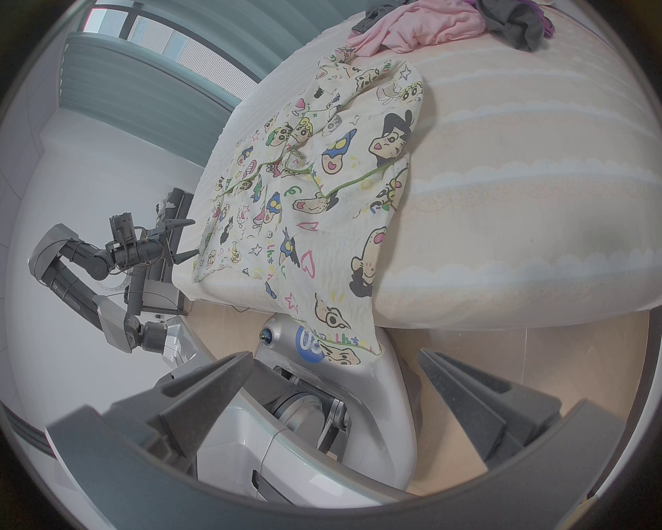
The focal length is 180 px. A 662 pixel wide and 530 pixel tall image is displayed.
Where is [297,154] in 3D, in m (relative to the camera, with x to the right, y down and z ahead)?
(-0.050, -0.168, 0.245)

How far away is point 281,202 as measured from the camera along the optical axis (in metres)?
0.211

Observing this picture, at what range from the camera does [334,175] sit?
18.0 cm

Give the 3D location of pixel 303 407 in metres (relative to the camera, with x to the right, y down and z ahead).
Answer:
(-0.044, 0.226, 0.238)

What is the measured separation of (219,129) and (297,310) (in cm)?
230.3

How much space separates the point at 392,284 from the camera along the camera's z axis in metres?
0.140

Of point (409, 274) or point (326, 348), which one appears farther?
point (326, 348)

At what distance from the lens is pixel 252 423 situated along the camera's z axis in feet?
0.502

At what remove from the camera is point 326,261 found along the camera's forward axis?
14.9 centimetres

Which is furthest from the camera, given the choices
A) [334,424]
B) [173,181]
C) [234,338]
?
[173,181]

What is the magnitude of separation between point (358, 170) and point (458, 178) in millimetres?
90

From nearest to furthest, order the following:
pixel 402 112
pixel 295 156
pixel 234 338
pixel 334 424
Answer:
pixel 402 112 → pixel 295 156 → pixel 334 424 → pixel 234 338

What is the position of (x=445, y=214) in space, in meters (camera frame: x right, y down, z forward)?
(0.088, -0.039, 0.121)

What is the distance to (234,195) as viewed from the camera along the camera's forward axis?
36.6cm

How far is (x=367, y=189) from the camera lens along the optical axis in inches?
6.27

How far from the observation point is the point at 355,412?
29.7 centimetres

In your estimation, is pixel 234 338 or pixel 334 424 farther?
pixel 234 338

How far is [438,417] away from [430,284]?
52.8 cm

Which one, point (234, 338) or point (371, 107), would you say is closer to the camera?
point (371, 107)

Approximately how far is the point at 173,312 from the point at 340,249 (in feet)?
8.907

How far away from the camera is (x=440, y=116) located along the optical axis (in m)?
0.132

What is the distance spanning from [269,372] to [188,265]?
0.471 metres

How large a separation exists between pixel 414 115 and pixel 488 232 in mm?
119
